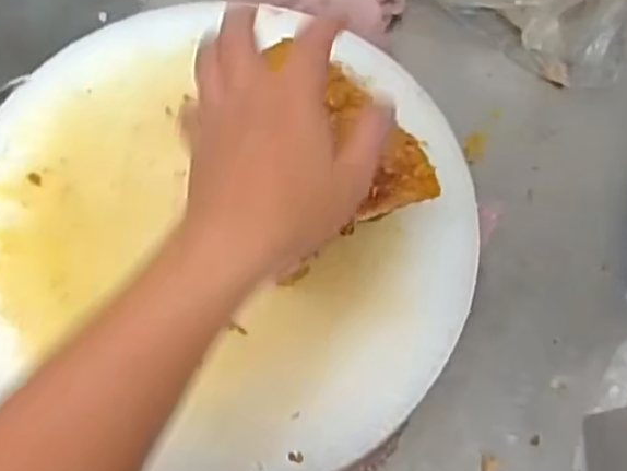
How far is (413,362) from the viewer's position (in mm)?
482

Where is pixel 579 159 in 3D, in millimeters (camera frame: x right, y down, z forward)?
(217, -63, 622)

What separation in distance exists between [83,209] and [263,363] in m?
0.165

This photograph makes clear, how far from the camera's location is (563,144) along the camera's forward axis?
0.627m

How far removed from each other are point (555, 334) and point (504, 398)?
6.2 cm

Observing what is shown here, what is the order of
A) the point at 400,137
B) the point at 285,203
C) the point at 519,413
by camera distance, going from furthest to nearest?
1. the point at 519,413
2. the point at 400,137
3. the point at 285,203

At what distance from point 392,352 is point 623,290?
22.2 centimetres

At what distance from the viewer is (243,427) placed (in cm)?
46.4

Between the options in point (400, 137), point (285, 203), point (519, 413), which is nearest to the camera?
point (285, 203)

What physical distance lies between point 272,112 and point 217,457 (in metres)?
0.219

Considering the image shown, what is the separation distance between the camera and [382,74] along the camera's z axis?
0.556 metres

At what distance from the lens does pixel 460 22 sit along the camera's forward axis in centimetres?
67.3

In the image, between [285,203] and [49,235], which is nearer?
[285,203]

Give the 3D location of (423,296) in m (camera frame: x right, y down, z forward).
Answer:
(0.070, 0.039, 0.493)

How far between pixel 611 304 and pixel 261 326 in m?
0.277

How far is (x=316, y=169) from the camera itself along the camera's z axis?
34.5 cm

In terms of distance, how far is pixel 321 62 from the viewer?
0.364 metres

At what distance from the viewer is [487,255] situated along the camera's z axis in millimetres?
597

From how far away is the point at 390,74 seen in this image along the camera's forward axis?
558 mm

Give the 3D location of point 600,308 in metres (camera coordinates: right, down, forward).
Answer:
(0.216, 0.054, 0.585)

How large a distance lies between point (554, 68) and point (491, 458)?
0.322 metres

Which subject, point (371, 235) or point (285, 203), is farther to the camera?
point (371, 235)

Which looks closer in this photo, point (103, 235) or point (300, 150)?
point (300, 150)
